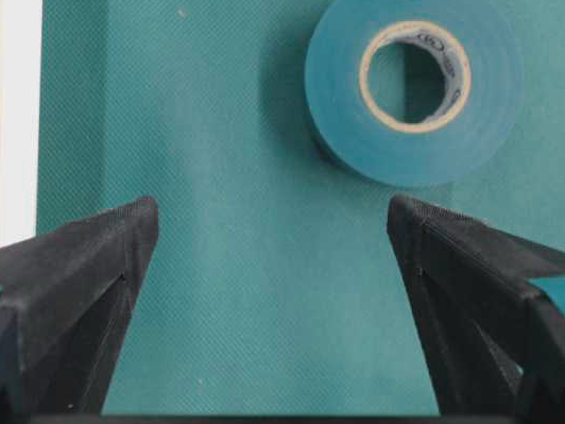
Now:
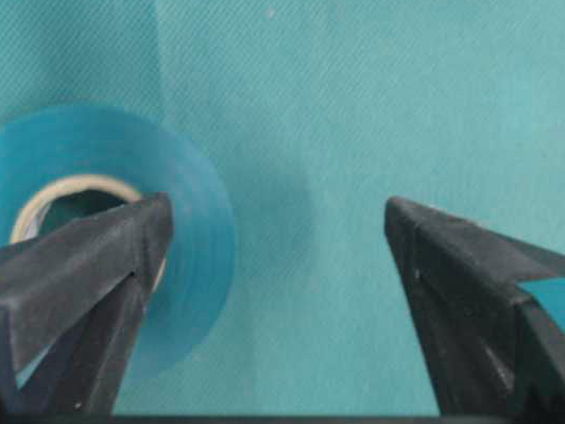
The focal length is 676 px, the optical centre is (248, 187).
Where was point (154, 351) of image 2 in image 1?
[444, 165]
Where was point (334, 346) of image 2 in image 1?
[558, 203]
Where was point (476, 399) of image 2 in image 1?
on the gripper
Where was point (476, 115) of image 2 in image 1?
out of view
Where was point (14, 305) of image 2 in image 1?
on the gripper
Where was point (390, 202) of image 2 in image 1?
on the gripper
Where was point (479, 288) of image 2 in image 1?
on the gripper
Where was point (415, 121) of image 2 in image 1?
out of view
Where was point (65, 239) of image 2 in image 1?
on the gripper
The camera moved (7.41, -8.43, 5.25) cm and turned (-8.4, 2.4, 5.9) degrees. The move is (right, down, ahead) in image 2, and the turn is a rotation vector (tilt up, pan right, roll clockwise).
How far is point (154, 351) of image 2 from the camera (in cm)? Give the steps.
Same point in image 1: (444, 165)
Lens distortion: small
Without the rotation = (444, 165) rotated by (8.4, -2.4, -5.9) degrees = (408, 47)
Disparity in y = 47 − 351 = -304 px
Pixels from centre = 47 − 187 = -140 px
Depth = (focal length × move down − pixels from centre × move ahead) ÷ disparity = (676 × (-8.43) − (-140) × 5.25) ÷ (-304) = (-5698.68 − (-735)) ÷ (-304) = -4963.68 ÷ (-304) = 16.3 cm
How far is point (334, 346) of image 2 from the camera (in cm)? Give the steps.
Same point in image 1: (558, 203)
Lens distortion: small
Without the rotation = (558, 203) rotated by (8.4, -2.4, -5.9) degrees = (522, 74)
Disparity in y = 74 − 346 = -272 px
Pixels from centre = 74 − 187 = -113 px
Depth = (focal length × move down − pixels from centre × move ahead) ÷ disparity = (676 × (-8.43) − (-113) × 5.25) ÷ (-272) = (-5698.68 − (-593.25)) ÷ (-272) = -5105.43 ÷ (-272) = 18.8 cm
